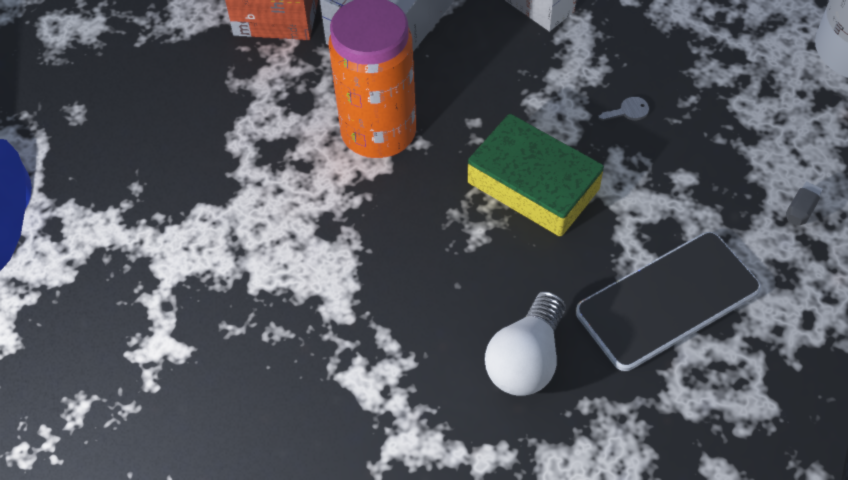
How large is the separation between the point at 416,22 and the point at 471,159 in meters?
0.168

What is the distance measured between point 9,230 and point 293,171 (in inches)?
17.45

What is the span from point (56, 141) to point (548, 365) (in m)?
0.505

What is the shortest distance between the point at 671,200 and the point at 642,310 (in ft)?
0.395

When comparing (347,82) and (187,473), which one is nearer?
(187,473)

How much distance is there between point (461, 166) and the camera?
1.028 meters

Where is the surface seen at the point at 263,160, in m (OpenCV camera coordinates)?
(-0.145, -0.072, 1.037)

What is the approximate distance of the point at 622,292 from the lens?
94.5cm

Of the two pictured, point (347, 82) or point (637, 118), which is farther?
point (637, 118)

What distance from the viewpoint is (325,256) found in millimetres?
980

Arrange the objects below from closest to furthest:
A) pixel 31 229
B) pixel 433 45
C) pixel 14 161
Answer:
pixel 14 161 < pixel 31 229 < pixel 433 45

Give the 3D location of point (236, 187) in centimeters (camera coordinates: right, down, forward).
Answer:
(-16.7, -4.7, 102.1)

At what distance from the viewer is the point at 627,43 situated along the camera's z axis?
1.102 m

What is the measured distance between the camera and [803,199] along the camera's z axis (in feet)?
3.215

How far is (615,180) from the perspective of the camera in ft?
3.333

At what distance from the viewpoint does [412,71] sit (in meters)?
0.970

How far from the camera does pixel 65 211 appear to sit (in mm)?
1011
